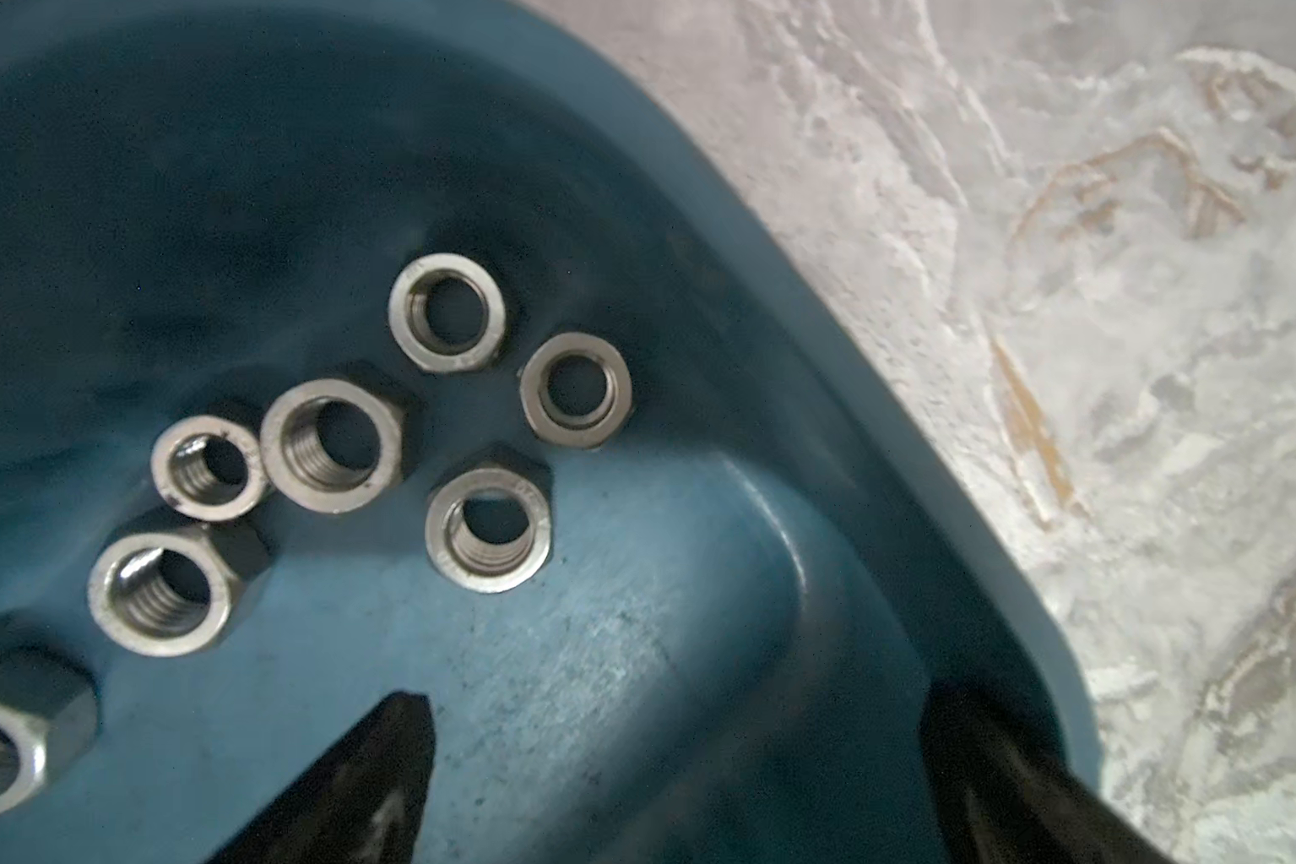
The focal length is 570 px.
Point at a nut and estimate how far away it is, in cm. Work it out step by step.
Location: (172, 589)
Opposite edges: (170, 529), (191, 652)
Apparent size = √((191 − 170)² + (652 − 529)²) = 125 px
True size ≈ 2.3 cm
Depth = focal length × true size / apparent size = 570 × 2.3 / 125 = 10.5 cm
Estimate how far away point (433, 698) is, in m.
0.126
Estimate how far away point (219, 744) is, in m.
0.121
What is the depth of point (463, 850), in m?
0.131
